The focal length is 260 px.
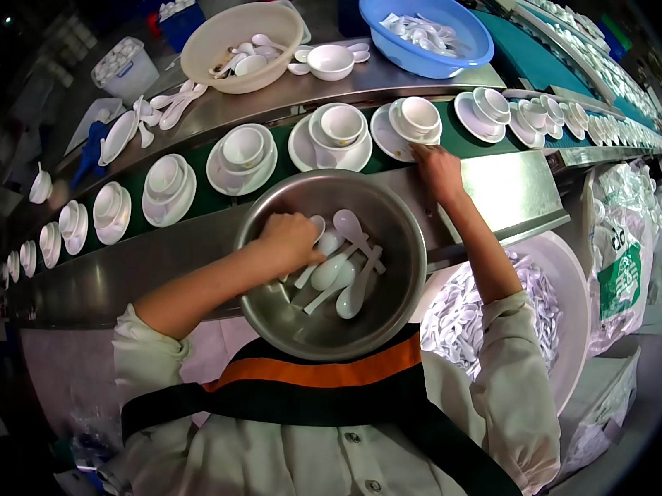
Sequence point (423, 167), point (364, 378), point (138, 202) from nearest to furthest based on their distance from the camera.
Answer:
point (364, 378)
point (423, 167)
point (138, 202)

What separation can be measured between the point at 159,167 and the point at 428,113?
57.3 cm

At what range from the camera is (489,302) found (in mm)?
341

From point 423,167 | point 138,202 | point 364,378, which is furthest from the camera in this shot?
point 138,202

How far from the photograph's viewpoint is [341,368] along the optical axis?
0.27 meters

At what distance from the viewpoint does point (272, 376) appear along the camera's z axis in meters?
0.23

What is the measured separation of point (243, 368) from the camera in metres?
0.25

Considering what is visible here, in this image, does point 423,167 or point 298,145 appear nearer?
point 423,167

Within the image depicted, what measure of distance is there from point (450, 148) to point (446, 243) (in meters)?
0.23

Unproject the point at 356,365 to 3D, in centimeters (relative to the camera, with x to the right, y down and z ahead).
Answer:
(3.0, 13.3, 26.5)

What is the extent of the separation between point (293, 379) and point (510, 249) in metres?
0.88

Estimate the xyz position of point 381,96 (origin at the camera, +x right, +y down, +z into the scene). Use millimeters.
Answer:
(121, -348, 505)

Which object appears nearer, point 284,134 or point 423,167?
point 423,167

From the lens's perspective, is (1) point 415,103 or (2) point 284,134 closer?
(1) point 415,103

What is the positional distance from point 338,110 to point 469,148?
322 millimetres

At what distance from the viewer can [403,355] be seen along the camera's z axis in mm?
249

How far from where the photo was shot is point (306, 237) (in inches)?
12.80

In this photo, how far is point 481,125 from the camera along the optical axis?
483 millimetres

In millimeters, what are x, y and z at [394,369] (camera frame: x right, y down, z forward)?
(66, 125, 234)

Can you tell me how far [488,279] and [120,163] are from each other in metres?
0.84

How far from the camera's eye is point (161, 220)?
45.1 cm

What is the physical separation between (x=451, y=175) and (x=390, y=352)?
0.28m

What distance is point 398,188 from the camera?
1.549ft
